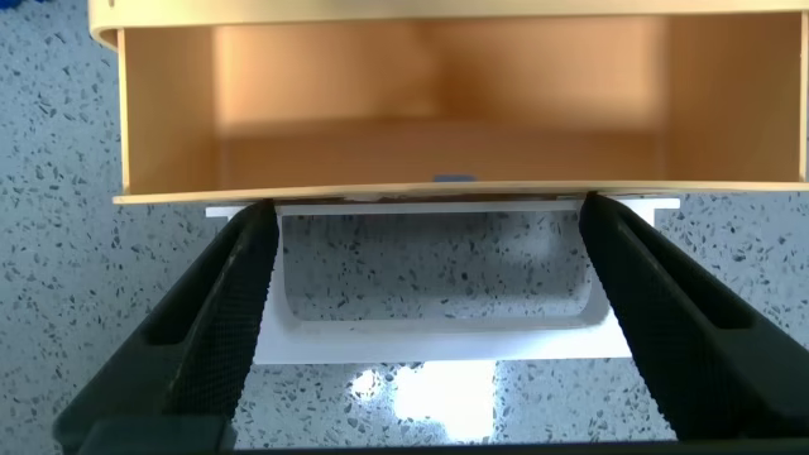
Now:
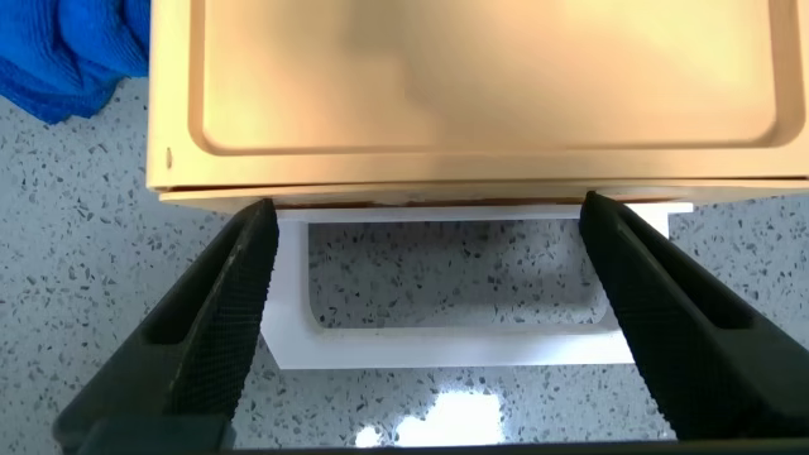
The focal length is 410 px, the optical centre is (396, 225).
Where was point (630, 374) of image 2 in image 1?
hidden
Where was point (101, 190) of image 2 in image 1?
[63, 84]
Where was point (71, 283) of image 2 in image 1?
[39, 183]
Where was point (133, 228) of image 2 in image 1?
[100, 124]
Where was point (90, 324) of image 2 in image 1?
[63, 224]
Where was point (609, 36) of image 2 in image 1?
out of view
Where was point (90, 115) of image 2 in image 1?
out of view
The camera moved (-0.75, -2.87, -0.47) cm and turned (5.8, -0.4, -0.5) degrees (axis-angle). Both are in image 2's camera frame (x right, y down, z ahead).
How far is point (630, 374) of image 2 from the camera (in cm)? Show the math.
Match in image 1: hidden, so can't triangulate
Depth ≈ 18.3 cm
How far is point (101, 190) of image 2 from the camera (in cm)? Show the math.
Match in image 1: (63, 84)
Lens distortion: small
Without the rotation = (63, 84) rotated by (-5.8, 0.4, 0.5) degrees = (78, 127)
Shift in y = 127 - 190 = -63 px
Pixels from centre = 127 - 225 = -98 px
Depth = (focal length × move down - pixels from centre × move ahead) / shift = (410 × (-2.87) - (-98) × (-0.47)) / (-63) = (-1176.7 - 46.06) / (-63) = -1222.76 / (-63) = 19.4 cm
